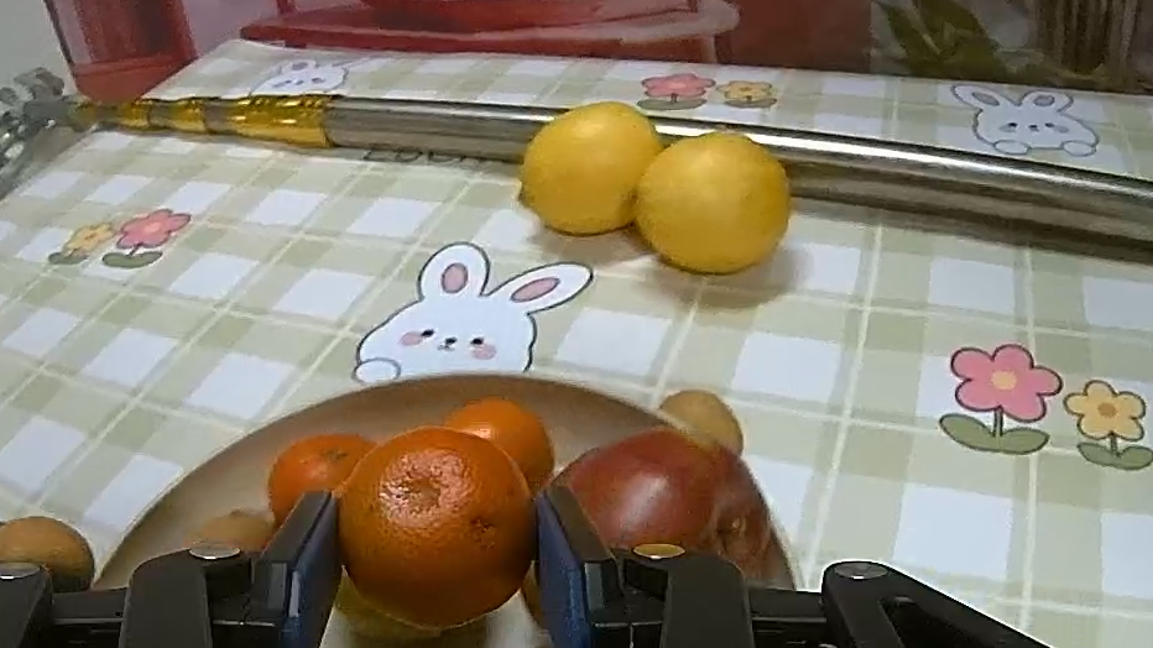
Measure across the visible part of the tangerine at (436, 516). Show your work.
Physical span ≈ 3.2 cm
Edges: (436, 428), (436, 630)
Span in pixels = 630 - 428 = 202 px
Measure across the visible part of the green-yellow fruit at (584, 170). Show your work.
Physical span ≈ 5.9 cm
Edges: (558, 232), (613, 103)
Span in pixels = √((613 - 558)² + (232 - 103)²) = 140 px
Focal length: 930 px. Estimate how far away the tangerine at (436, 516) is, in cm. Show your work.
Distance from the camera = focal length × physical span / span in pixels = 930 × 3.2 / 202 = 14.7 cm
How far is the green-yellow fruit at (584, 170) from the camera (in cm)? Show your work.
Distance from the camera = focal length × physical span / span in pixels = 930 × 5.9 / 140 = 39.2 cm
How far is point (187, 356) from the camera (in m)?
0.385
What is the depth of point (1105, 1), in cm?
54.1
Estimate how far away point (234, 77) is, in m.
0.667
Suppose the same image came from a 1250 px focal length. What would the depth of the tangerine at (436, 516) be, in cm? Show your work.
Distance from the camera = focal length × physical span / span in pixels = 1250 × 3.2 / 202 = 19.8 cm
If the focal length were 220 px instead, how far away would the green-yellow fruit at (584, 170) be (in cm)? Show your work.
Distance from the camera = focal length × physical span / span in pixels = 220 × 5.9 / 140 = 9.3 cm
